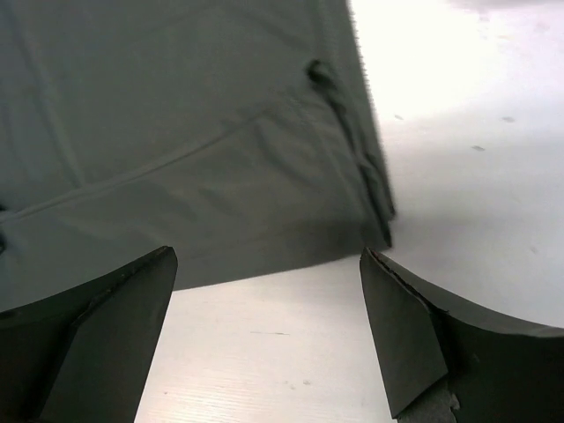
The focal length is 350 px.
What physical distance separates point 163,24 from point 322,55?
4.88 inches

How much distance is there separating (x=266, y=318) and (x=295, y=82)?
0.193 m

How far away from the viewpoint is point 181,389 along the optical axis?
366mm

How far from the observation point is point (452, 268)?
23.6 cm

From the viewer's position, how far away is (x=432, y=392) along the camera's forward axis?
80 mm

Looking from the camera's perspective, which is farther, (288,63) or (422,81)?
(288,63)

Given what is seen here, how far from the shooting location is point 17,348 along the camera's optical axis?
0.061 metres

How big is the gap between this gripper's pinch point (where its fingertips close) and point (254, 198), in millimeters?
125

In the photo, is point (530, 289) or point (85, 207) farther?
point (85, 207)

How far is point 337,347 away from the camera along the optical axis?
28.6 centimetres

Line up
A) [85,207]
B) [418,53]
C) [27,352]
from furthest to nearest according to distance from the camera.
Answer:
[85,207], [418,53], [27,352]

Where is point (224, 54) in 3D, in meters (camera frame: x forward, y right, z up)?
(0.244, -0.041, 0.116)

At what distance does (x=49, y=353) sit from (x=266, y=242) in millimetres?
211

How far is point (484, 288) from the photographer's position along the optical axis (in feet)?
0.766

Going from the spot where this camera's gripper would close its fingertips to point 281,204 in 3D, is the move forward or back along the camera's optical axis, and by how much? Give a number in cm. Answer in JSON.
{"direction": "forward", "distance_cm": 11.4}

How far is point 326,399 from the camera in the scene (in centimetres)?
30.6

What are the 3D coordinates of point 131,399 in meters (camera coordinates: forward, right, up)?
(0.107, -0.047, -0.057)

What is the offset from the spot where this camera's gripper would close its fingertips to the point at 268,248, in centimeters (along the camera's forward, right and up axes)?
(12.8, -0.5, -0.9)

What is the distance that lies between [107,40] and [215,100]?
0.105 m

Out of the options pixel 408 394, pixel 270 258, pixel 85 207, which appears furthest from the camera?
pixel 85 207

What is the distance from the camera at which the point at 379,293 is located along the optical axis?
0.124 m

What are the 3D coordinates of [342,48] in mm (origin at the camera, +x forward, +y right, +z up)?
(218, 38, 107)

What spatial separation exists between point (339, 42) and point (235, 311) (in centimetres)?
23.0

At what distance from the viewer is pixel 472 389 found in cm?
6.4

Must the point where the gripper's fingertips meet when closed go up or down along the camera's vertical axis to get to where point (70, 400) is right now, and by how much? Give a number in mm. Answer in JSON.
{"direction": "down", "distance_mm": 25}

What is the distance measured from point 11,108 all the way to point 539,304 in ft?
1.538

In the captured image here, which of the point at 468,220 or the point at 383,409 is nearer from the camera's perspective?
the point at 468,220
